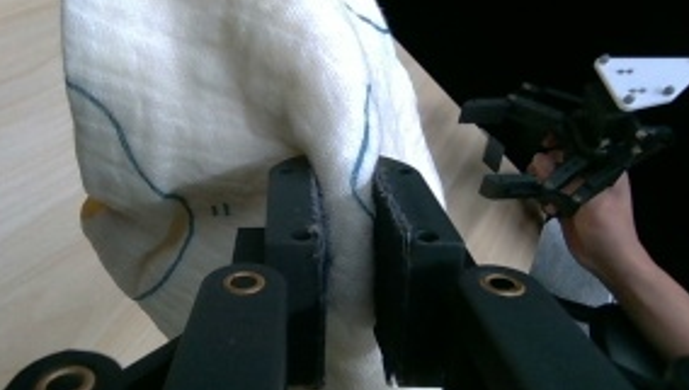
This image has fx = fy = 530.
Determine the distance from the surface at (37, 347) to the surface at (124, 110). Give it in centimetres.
19.9 centimetres.
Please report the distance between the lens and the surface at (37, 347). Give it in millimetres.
233 millimetres.
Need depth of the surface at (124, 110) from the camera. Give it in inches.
3.4 inches.
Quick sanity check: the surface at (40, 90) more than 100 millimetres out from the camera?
Yes.
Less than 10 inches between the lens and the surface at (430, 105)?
No.
